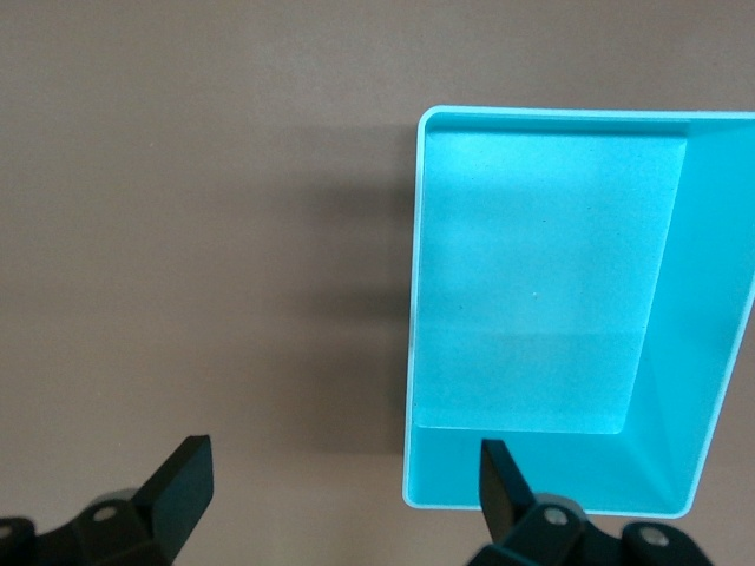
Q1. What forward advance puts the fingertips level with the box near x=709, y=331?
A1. 7.3 inches more.

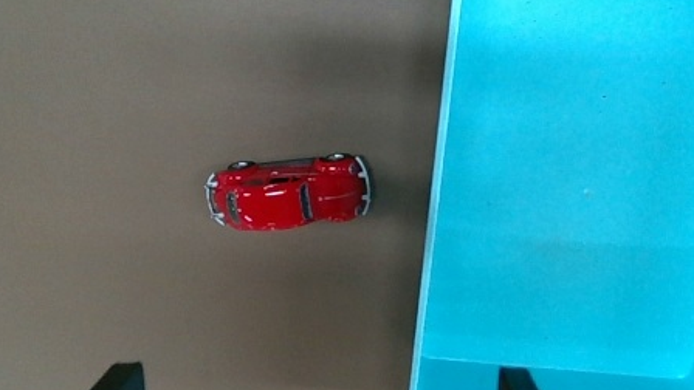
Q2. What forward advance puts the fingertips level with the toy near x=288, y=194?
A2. 9.5 inches more.

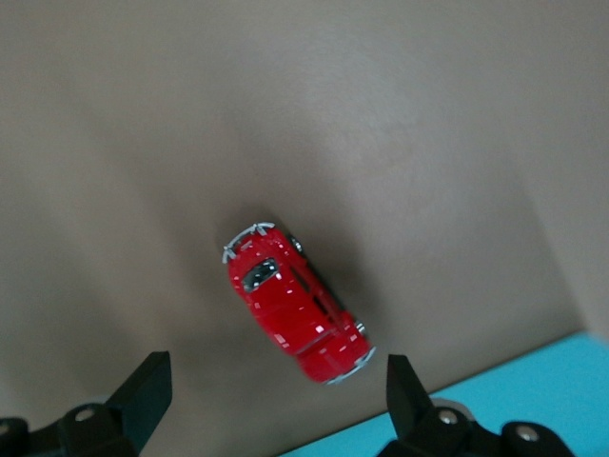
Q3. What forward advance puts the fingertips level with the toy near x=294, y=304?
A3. 1.9 inches more.

